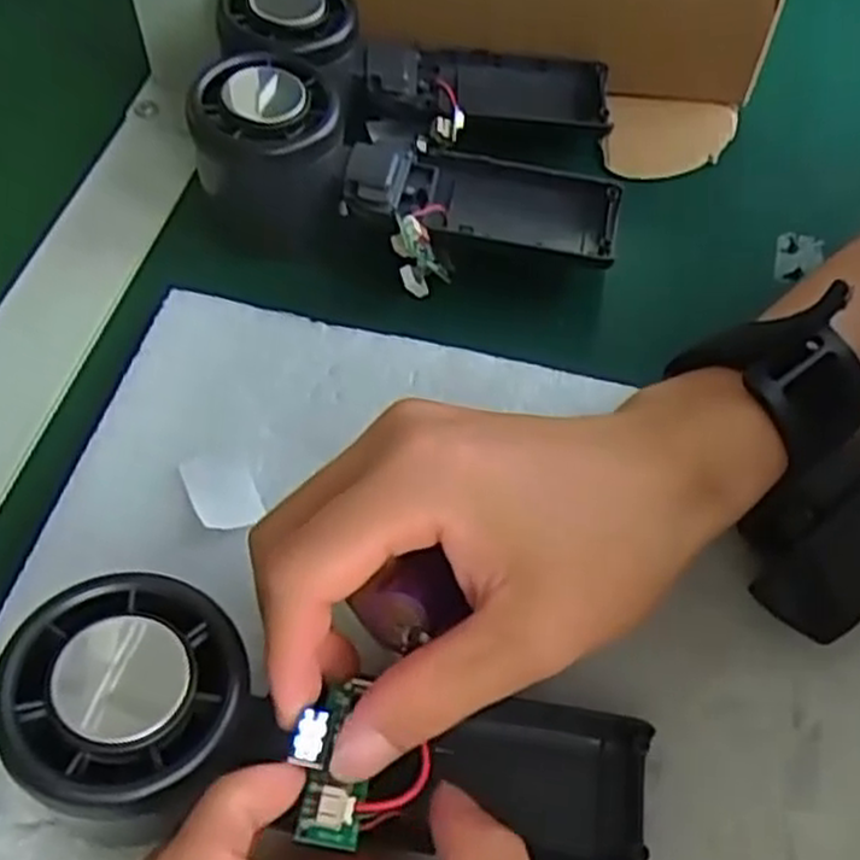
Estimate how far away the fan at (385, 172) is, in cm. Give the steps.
Edge pixels: (213, 208), (616, 182)
Physical span ≈ 15.2 cm
Span in pixels = √((616 - 213)² + (208 - 182)²) = 404 px
Focal length ≈ 920 px
Depth = focal length · physical span / span in pixels = 920 · 15.2 / 404 = 34.6 cm
